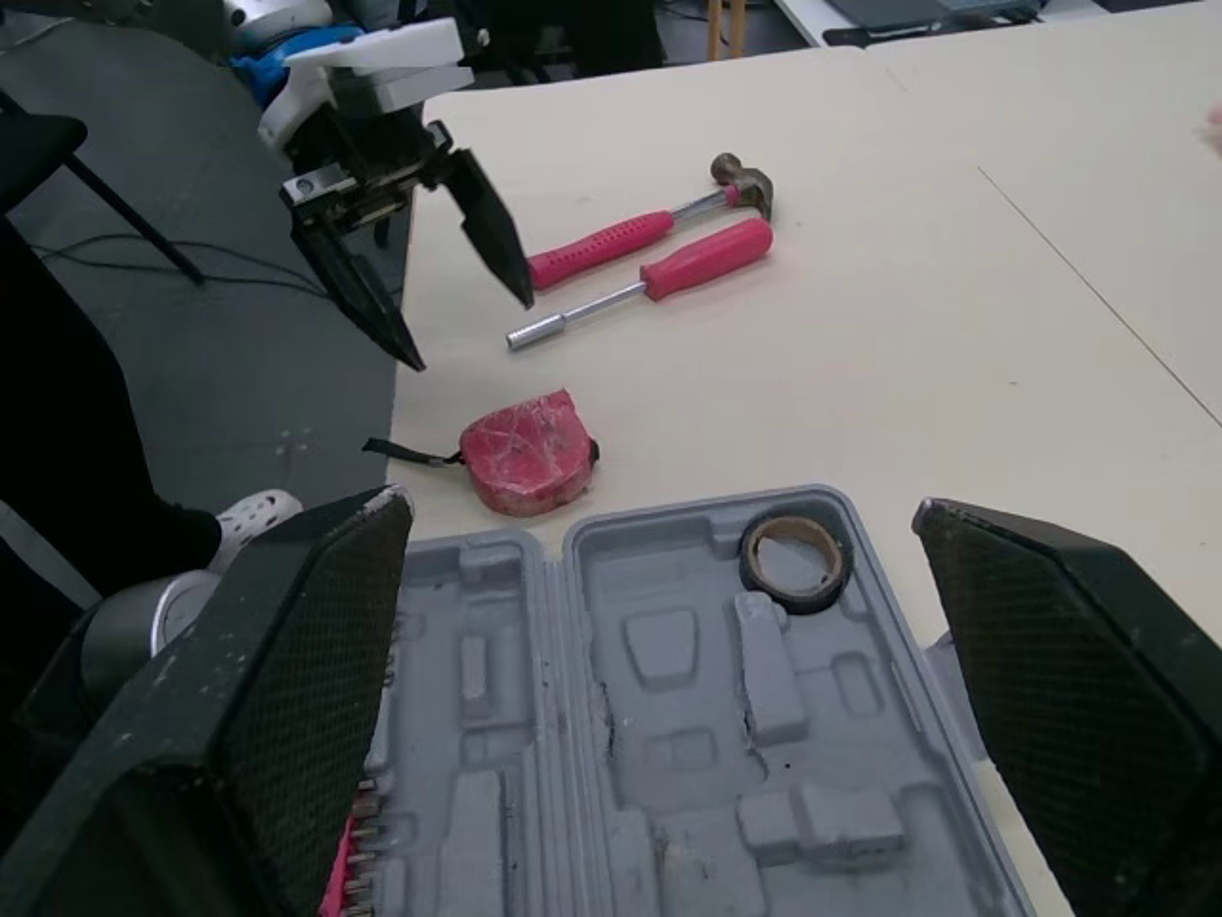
<question>Would a 6 cm slot accommodate the small dark tape roll widthwise?</question>
<answer>yes</answer>
<question>For this image, determine the depth of the small dark tape roll. Answer in a sentence.</question>
<answer>The estimated depth of the small dark tape roll from the camera is 30 cm.</answer>
